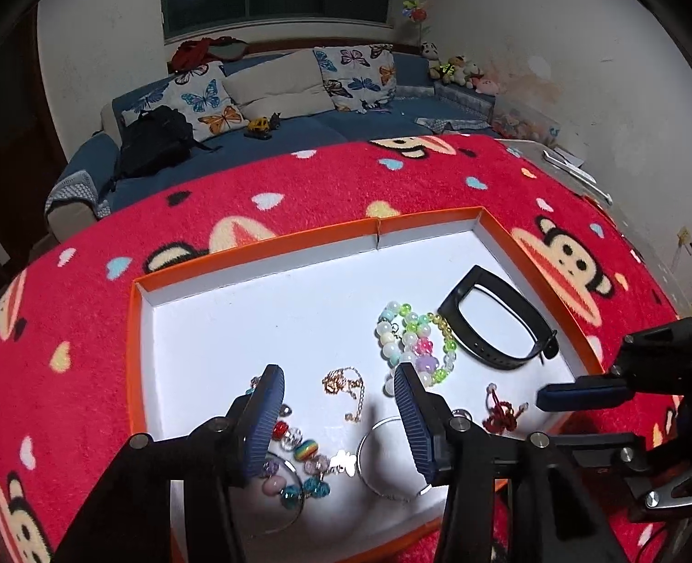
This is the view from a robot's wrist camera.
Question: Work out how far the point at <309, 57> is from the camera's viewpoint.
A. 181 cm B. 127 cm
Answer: B.

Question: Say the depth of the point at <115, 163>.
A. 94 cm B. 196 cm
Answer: A.

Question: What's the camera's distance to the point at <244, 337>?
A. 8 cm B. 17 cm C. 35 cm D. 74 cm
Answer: B.

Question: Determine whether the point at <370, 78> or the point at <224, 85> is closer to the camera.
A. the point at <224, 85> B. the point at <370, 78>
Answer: A.

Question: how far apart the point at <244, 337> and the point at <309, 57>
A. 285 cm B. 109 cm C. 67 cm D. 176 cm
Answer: D.

